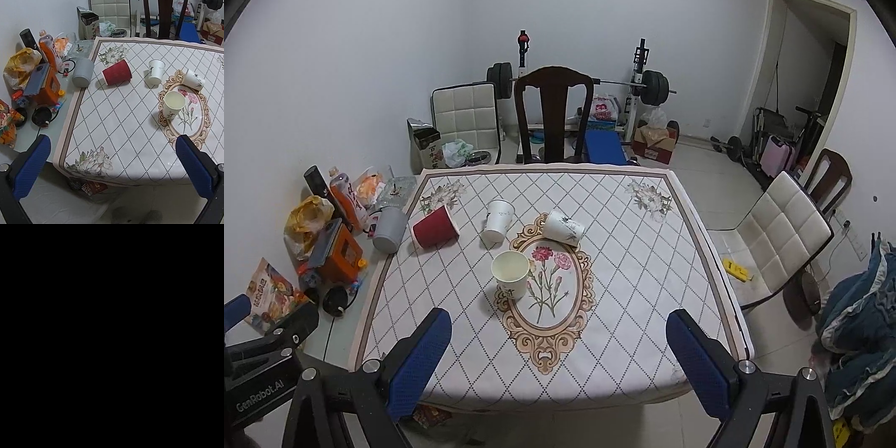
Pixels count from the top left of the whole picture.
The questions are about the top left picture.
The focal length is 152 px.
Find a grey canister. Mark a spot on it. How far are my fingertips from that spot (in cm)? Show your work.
Where the fingertips would meet: at (112, 130), depth ≈ 13.1 cm
Grey canister: at (83, 72), depth ≈ 60.6 cm
Forward = object depth − fingertip depth = 60.6 − 13.1 = 47.5 cm
Right of the fingertips ≈ -11.7 cm
Down from the fingertips ≈ -10.9 cm
Total distance = √(forward² + right² + down²) = √(47.5² + (-11.7)² + (-10.9)²) = 50.1 cm
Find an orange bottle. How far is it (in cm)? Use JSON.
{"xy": [48, 48], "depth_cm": 61.0}
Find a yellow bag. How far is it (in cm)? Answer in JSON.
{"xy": [22, 64], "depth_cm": 54.9}
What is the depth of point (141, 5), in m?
2.167
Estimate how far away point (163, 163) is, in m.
0.429
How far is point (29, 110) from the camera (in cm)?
60.2
